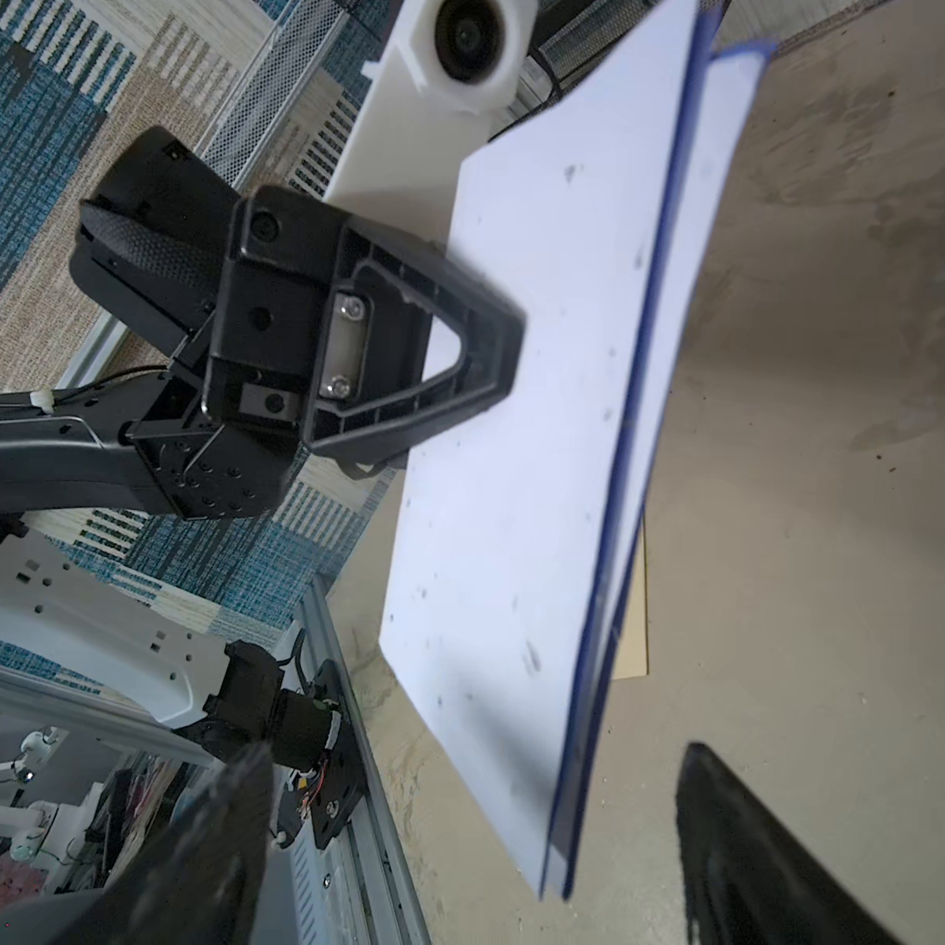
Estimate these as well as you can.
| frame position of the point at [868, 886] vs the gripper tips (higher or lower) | Lower. |
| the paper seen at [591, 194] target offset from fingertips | 0.8 in right, then 3.4 in up, then 1.6 in forward. |
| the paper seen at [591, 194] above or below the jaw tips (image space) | Above. |
